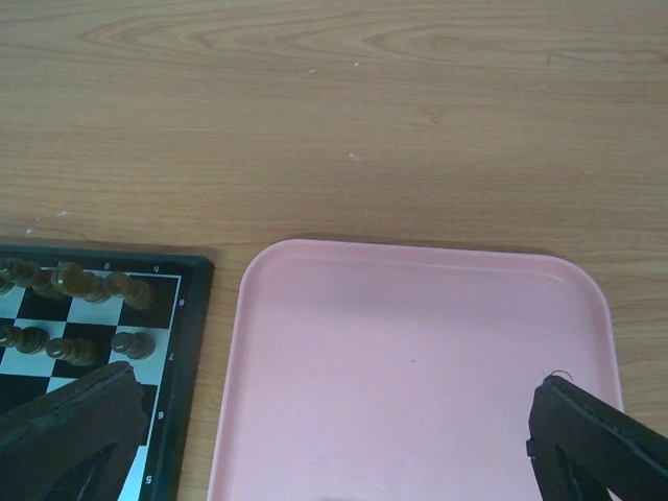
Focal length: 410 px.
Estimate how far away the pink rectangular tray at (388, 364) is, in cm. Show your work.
Real span ≈ 22.4 cm
Opposite edges: (228, 370), (616, 370)
Span in the image = 616 − 228 = 388 px
Distance = focal length × real span ÷ span in the image = 410 × 22.4 ÷ 388 = 23.7 cm
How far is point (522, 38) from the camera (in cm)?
32.8
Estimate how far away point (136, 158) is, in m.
0.298
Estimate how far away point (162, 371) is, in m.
0.232
